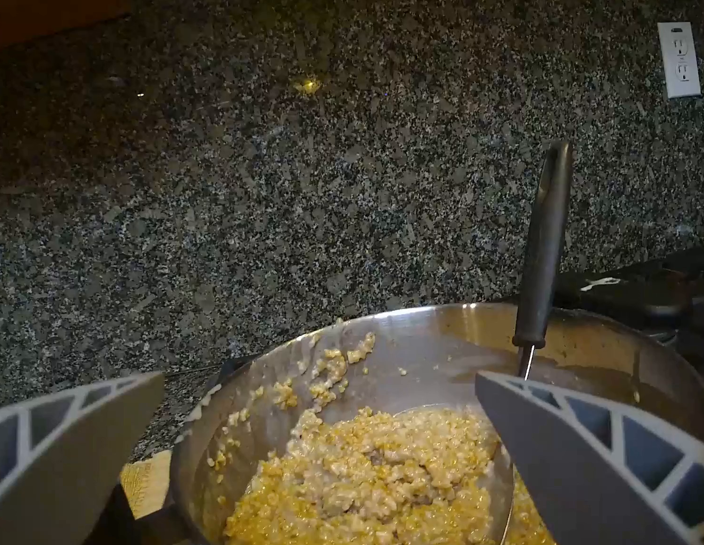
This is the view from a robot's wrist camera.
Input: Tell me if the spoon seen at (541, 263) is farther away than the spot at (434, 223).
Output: No.
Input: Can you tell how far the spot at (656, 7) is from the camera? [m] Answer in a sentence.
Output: In camera coordinates, the spot at (656, 7) has a depth of 0.610 metres.
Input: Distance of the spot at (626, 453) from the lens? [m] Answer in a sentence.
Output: The spot at (626, 453) has a depth from the camera of 0.075 metres.
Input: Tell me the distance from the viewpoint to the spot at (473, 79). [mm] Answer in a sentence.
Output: The spot at (473, 79) sits 585 millimetres from the camera.
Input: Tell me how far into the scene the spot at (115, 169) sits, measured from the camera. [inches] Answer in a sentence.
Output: The spot at (115, 169) is at a depth of 20.9 inches.
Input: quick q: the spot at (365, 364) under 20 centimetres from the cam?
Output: No.
